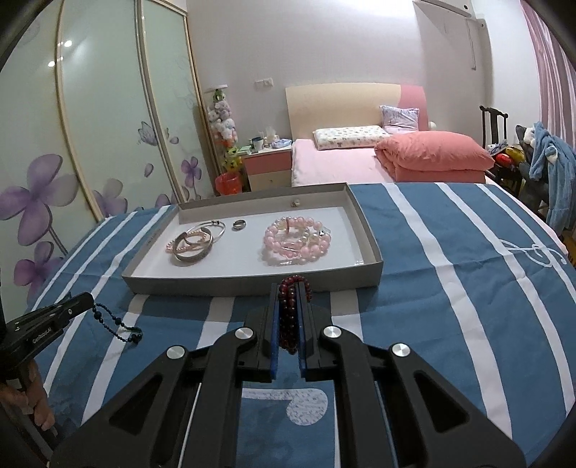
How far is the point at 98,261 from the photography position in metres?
0.342

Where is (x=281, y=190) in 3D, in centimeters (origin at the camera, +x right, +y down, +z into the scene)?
(-1.1, -7.6, 38.6)

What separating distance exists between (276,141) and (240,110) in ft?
1.759

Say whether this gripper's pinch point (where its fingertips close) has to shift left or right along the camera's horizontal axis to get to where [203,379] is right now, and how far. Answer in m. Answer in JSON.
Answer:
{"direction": "left", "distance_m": 0.025}

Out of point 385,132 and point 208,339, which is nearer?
point 208,339

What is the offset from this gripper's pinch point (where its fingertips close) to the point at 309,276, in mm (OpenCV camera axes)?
(20, 5, 82)

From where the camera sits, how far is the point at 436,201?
1.142 ft

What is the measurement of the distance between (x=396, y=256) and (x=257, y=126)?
2.223 meters

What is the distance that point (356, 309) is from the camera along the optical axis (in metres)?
0.204

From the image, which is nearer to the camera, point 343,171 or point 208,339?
point 208,339

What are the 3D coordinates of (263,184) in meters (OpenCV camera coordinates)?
(-0.238, -0.474, 2.110)

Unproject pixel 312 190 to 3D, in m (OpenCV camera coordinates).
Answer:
(0.043, -0.074, 0.382)

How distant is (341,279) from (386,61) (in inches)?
97.49

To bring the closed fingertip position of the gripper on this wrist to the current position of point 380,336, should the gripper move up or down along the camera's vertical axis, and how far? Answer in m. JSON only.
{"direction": "down", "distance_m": 0.057}

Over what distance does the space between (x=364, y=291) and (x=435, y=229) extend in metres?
0.169

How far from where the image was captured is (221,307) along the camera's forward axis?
0.751ft

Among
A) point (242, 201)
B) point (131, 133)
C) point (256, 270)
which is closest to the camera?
point (256, 270)

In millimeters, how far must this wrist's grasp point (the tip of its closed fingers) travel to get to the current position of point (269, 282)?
93

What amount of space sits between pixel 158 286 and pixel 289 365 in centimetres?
18.4

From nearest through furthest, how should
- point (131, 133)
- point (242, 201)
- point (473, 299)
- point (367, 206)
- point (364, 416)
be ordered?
point (364, 416) < point (473, 299) < point (367, 206) < point (242, 201) < point (131, 133)

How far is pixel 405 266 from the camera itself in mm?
236

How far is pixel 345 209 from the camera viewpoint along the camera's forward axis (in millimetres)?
357

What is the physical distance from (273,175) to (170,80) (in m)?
1.338

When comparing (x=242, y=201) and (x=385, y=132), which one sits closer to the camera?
(x=242, y=201)

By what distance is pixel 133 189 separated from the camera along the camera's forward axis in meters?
1.117

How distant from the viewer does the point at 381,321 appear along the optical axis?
0.613 ft

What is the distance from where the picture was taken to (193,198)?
1.841 metres
